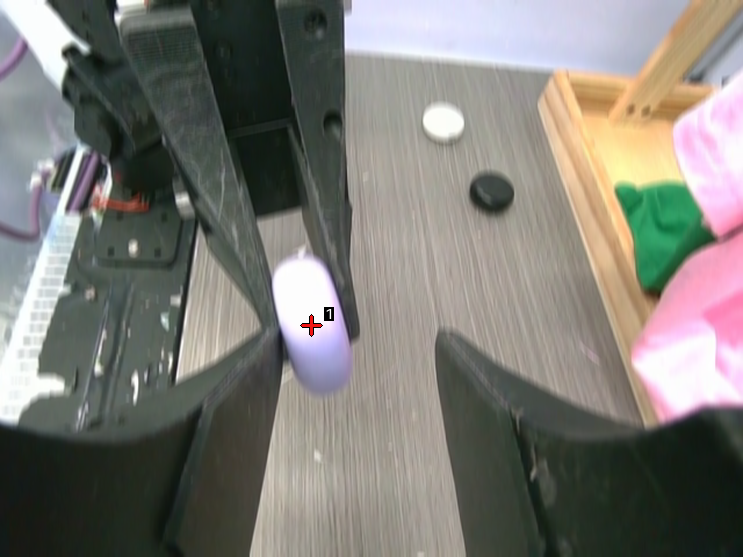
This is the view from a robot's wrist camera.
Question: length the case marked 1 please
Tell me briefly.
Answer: Looks like 4.8 cm.

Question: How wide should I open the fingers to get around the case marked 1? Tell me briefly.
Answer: Best guess: 2.0 cm.

